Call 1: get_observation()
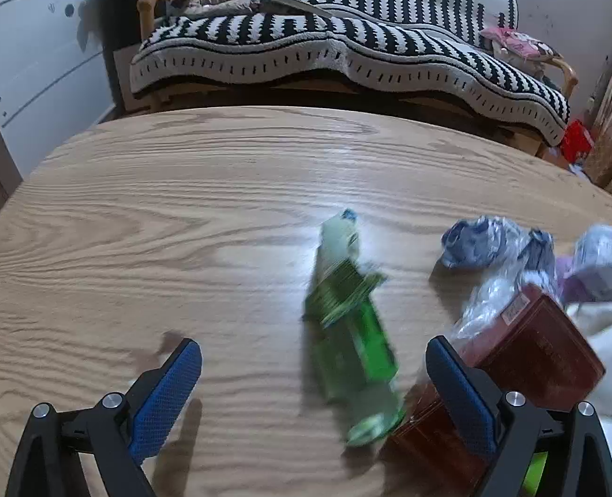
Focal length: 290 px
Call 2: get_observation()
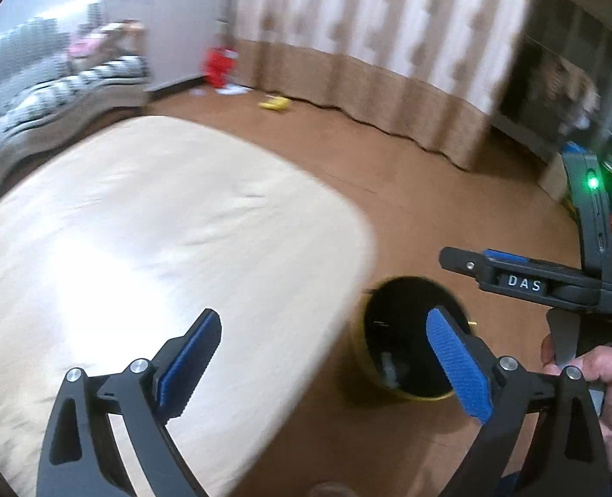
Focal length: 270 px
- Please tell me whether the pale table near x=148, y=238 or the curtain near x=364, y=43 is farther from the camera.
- the curtain
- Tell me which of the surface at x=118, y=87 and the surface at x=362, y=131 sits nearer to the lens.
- the surface at x=118, y=87
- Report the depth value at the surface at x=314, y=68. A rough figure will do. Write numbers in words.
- one hundred fifty-one centimetres
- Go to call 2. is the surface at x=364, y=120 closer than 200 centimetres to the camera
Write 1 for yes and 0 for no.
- 1
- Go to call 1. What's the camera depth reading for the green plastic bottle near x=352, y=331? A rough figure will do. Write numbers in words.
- twelve centimetres
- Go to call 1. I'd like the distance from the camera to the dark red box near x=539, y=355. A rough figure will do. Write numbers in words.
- eight centimetres
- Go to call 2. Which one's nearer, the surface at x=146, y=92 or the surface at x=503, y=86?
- the surface at x=146, y=92
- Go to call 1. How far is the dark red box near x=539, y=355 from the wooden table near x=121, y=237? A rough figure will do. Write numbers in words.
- twenty-six centimetres
